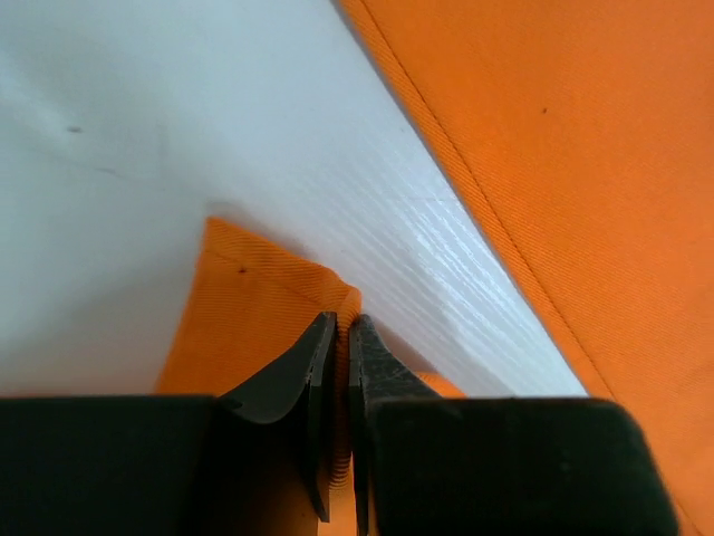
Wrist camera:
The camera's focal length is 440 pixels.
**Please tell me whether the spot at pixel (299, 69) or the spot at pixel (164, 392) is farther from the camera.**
The spot at pixel (164, 392) is the more distant one.

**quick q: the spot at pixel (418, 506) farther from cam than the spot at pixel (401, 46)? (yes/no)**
no

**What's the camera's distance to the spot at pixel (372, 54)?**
It's 15.7 cm away.

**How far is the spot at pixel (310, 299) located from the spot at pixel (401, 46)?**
Approximately 9.8 cm.

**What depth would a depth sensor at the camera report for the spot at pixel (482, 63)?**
Maybe 15.8 cm.

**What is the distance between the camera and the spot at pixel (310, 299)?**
17.1 cm.

